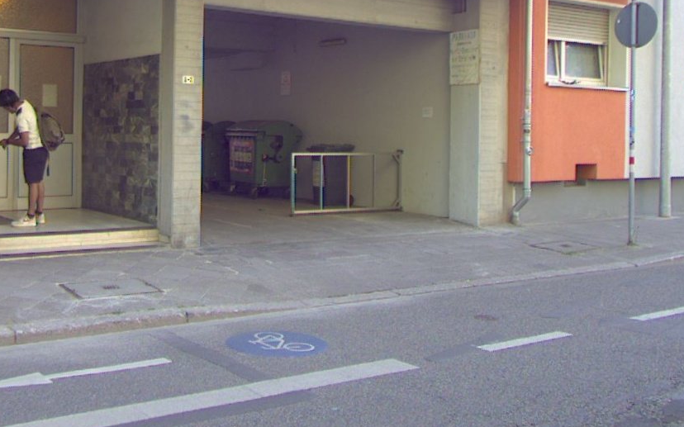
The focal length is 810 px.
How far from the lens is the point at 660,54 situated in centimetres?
1518

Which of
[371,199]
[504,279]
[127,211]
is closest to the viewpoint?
[504,279]

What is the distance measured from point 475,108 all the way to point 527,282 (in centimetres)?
425

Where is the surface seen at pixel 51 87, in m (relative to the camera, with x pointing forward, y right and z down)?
(10.70, -4.01, -1.65)

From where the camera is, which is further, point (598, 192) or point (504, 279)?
point (598, 192)

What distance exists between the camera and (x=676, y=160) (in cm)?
1611

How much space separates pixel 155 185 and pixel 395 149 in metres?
5.57

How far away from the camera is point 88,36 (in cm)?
1070

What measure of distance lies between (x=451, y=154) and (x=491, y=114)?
2.67ft

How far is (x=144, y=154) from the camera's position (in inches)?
377

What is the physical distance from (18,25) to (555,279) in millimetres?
7212

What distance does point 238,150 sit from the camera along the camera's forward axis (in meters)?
15.6

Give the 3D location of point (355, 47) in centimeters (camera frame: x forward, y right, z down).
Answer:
(1467, 23, -285)

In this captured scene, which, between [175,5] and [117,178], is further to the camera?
[117,178]

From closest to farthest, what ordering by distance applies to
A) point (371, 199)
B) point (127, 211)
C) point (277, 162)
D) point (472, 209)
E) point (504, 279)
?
point (504, 279)
point (127, 211)
point (472, 209)
point (371, 199)
point (277, 162)

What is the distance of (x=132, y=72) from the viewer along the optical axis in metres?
9.69

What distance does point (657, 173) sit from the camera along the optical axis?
15293mm

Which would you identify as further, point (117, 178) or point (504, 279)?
point (117, 178)

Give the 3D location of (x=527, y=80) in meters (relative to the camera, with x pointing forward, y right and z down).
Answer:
(13.16, 2.76, -1.99)

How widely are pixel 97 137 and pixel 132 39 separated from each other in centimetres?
147

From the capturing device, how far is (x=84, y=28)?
10737 mm

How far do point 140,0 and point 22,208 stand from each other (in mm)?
2825

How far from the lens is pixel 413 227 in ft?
38.6
